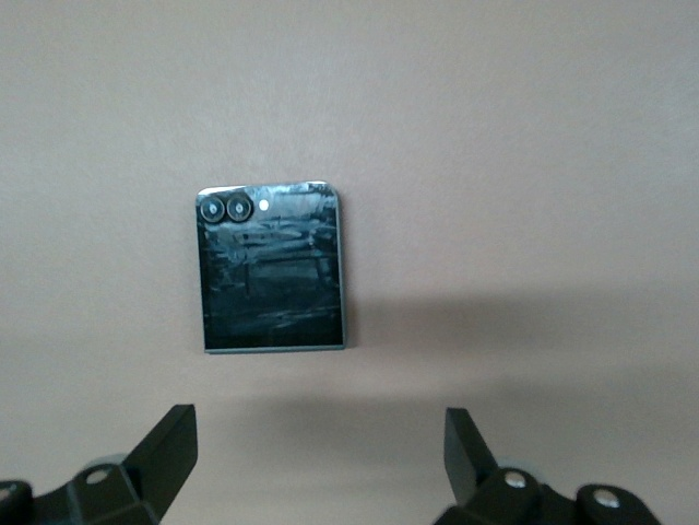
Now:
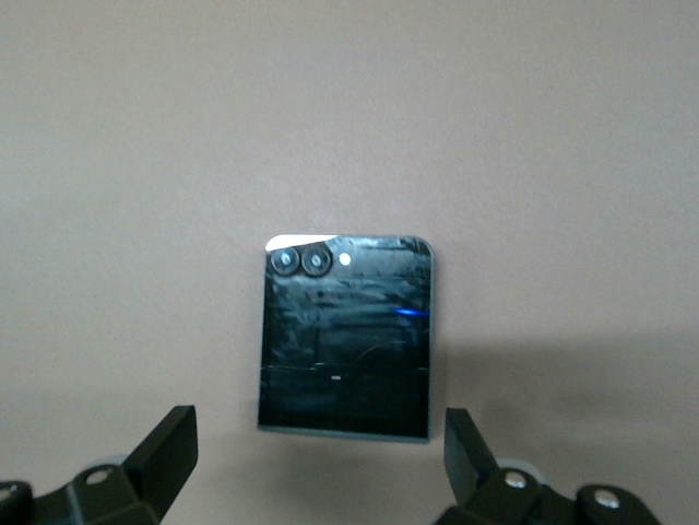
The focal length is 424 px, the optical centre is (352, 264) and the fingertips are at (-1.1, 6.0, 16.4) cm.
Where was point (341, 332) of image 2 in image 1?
[267, 266]
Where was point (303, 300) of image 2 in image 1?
[231, 242]
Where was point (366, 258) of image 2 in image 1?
[281, 203]
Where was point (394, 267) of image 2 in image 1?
[305, 208]
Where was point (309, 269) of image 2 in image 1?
[234, 216]
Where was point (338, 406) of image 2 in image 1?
[269, 327]
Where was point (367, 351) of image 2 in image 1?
[289, 280]
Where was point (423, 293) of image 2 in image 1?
[330, 228]
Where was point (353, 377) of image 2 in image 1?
[280, 303]
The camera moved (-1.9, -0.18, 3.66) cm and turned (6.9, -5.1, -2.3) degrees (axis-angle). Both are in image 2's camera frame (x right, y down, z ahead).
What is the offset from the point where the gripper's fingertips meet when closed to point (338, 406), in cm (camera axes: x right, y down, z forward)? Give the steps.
In image 1: (269, 327)
Lens distortion: small
With the camera's turn undone = (269, 327) rotated by (-6.9, 5.1, 2.3) degrees = (303, 376)
Parallax in x = 303 - 338 = -35 px
Pixels from centre = 303 - 352 = -49 px
Depth = (focal length × move right - pixels from centre × move ahead) / parallax = (424 × (-1.9) - (-49) × 3.66) / (-35) = (-805.6 - (-179.34)) / (-35) = -626.26 / (-35) = 17.9 cm
Right of the camera = (x - centre x) × depth / focal length = (338 - 352) × 17.9 / 424 = -0.6 cm
Down from the camera = (y - centre y) × depth / focal length = (406 - 264) × 17.9 / 424 = 6.0 cm
Offset = (right, down, depth) - fingertips = (-0.6, 6.0, 17.9) - (-1.1, 6.0, 16.4) = (0.5, 0.0, 1.5) cm
If I closed now, would that point be between the fingertips? no
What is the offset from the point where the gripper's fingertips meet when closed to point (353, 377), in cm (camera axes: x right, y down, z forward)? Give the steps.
In image 1: (280, 303)
Lens distortion: small
With the camera's turn undone = (280, 303) rotated by (-6.9, 5.1, 2.3) degrees = (315, 352)
Parallax in x = 315 - 353 = -38 px
Pixels from centre = 315 - 352 = -37 px
Depth = (focal length × move right - pixels from centre × move ahead) / parallax = (424 × (-1.9) - (-37) × 3.66) / (-38) = (-805.6 - (-135.42)) / (-38) = -670.18 / (-38) = 17.6 cm
Right of the camera = (x - centre x) × depth / focal length = (353 - 352) × 17.6 / 424 = 0.0 cm
Down from the camera = (y - centre y) × depth / focal length = (377 - 264) × 17.6 / 424 = 4.7 cm
Offset = (right, down, depth) - fingertips = (0.0, 4.7, 17.6) - (-1.1, 6.0, 16.4) = (1.1, -1.3, 1.2) cm
If I closed now, would that point be between the fingertips? maybe
